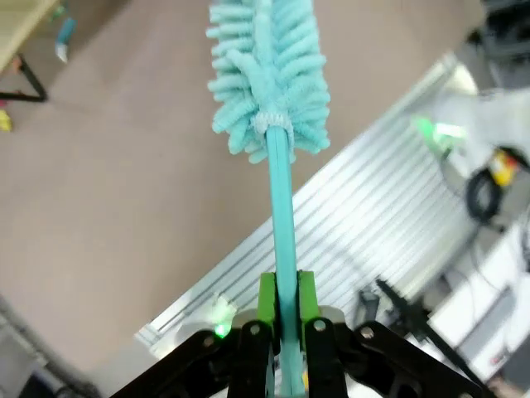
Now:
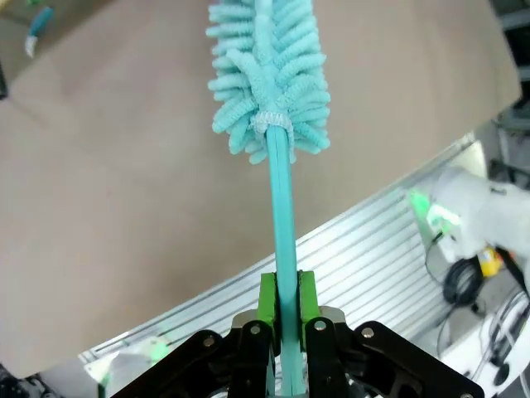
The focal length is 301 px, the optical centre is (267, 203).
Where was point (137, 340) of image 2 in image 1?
[197, 307]
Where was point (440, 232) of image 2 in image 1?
[449, 148]
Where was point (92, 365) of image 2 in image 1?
[157, 346]
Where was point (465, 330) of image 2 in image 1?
[496, 240]
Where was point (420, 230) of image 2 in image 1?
[430, 150]
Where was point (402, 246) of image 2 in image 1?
[416, 169]
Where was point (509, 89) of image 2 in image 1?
[475, 12]
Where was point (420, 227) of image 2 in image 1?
[429, 147]
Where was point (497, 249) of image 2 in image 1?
[501, 150]
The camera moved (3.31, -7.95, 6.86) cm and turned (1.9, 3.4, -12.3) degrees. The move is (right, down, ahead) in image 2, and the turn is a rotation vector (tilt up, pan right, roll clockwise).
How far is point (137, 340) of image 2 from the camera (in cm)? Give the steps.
In image 1: (197, 307)
Lens distortion: too large to triangulate
Estimated depth ≈ 55.5 cm
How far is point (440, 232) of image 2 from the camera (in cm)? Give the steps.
In image 1: (449, 148)
Lens distortion: too large to triangulate
Estimated depth ≈ 58.7 cm
